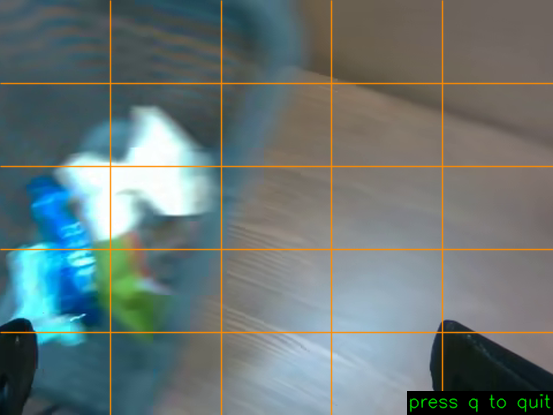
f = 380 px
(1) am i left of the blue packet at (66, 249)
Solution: no
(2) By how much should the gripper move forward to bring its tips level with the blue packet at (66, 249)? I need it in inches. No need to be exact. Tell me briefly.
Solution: The approach-axis offset between the TCP and the blue packet at (66, 249) is 12 in.
